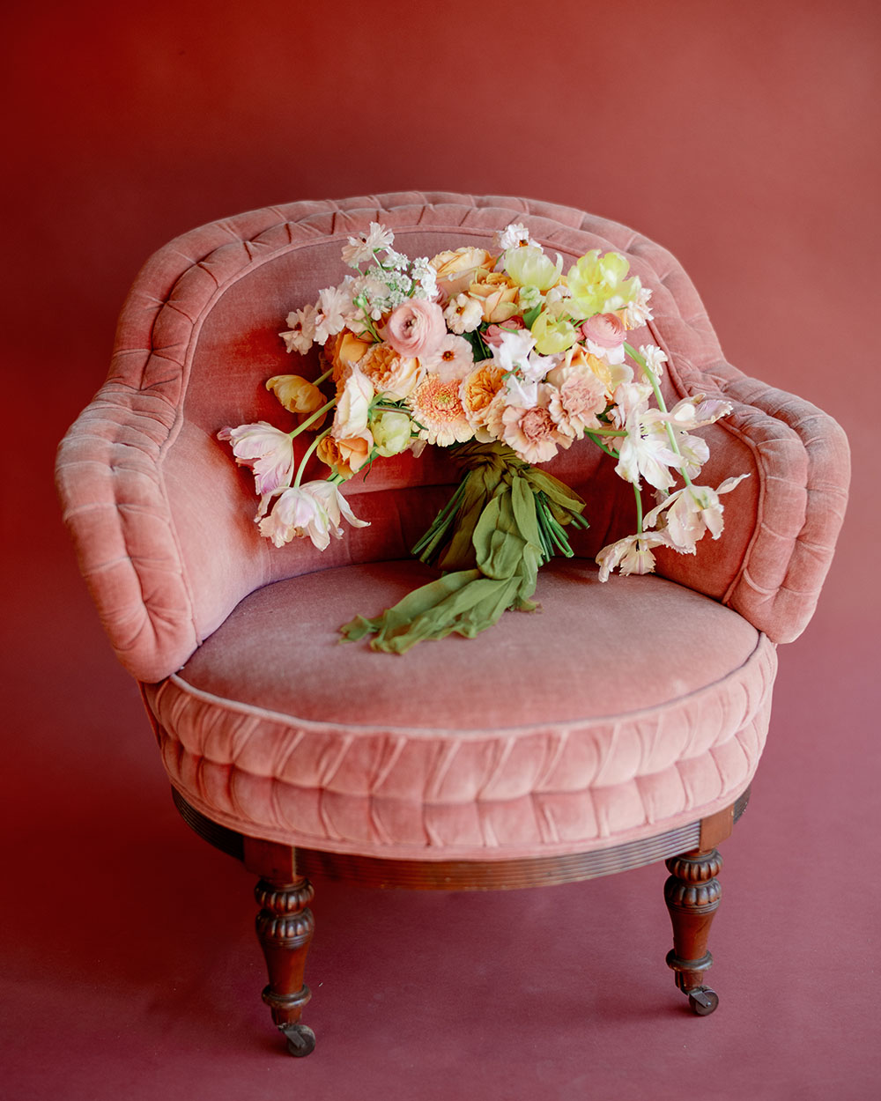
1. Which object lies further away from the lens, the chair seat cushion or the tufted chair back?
The tufted chair back
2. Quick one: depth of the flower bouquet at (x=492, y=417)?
~1.45 m
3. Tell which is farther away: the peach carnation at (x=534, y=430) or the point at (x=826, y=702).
The point at (x=826, y=702)
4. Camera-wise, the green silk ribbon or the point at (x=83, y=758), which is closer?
The green silk ribbon
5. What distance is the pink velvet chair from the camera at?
~1.30 m
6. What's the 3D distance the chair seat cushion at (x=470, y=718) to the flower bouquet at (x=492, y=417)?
~0.30 m
